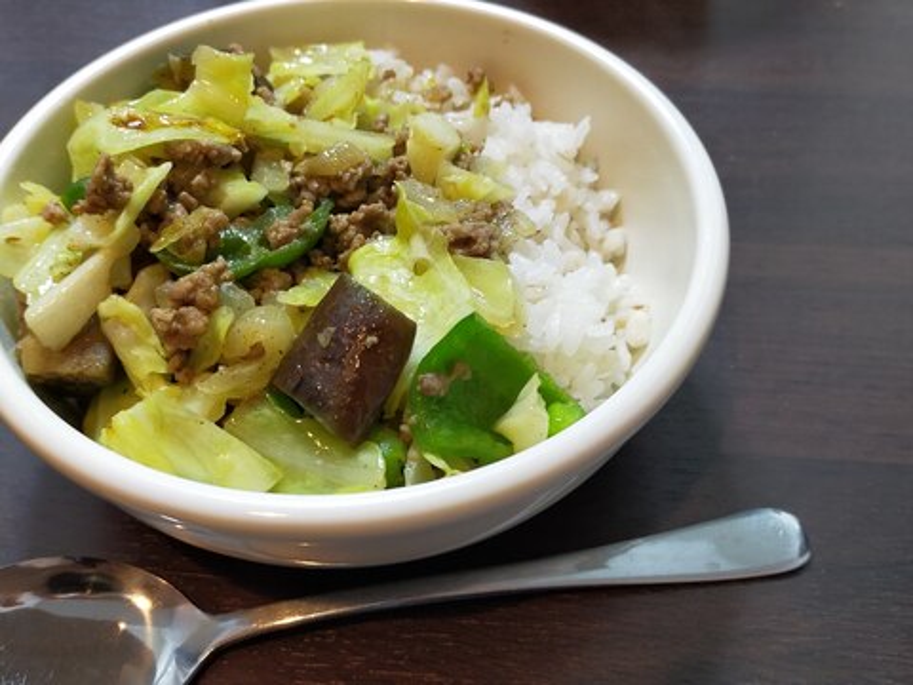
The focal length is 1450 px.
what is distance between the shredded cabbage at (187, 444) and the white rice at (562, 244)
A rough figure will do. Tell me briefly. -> Best guess: 4 in.
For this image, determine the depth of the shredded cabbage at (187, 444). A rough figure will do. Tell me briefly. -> About 12 in.
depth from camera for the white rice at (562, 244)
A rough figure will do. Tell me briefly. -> Somewhere near 14 in.
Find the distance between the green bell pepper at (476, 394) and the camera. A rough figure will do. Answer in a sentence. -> That's 12 in.
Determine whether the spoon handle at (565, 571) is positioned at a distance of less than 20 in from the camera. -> Yes.
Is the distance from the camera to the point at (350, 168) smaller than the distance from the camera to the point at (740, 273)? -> Yes.
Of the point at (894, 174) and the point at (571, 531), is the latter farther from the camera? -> No.
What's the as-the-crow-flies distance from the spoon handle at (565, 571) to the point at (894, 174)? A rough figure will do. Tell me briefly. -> Around 7 in, point to point.
